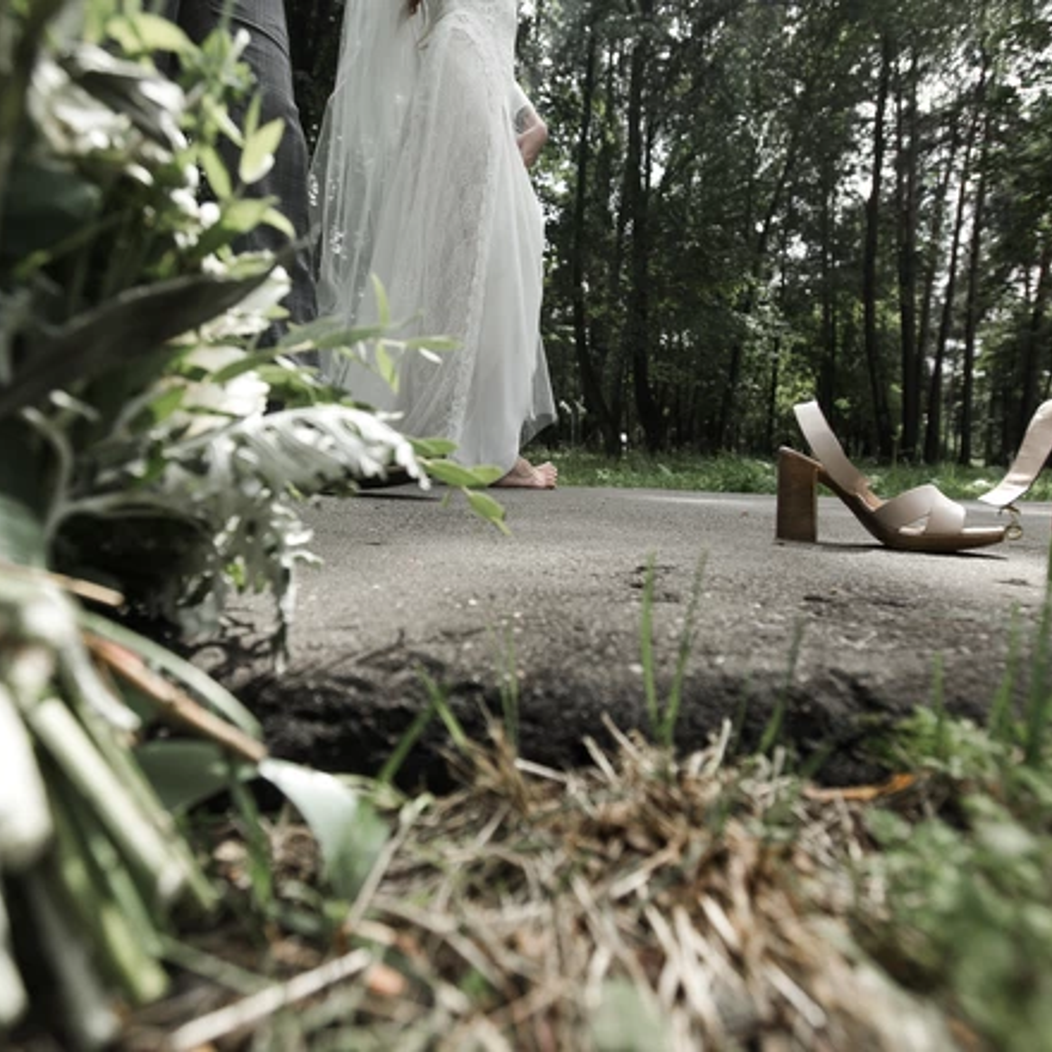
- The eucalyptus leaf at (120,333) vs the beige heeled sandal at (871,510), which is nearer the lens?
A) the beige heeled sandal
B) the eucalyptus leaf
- B)
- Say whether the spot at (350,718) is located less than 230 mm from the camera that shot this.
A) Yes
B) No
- B)
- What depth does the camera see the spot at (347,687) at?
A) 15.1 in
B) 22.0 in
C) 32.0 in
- A)
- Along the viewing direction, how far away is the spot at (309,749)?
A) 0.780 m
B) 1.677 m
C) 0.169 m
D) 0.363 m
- D)
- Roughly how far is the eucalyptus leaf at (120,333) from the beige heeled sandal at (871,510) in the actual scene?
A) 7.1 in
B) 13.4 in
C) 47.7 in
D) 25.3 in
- D)
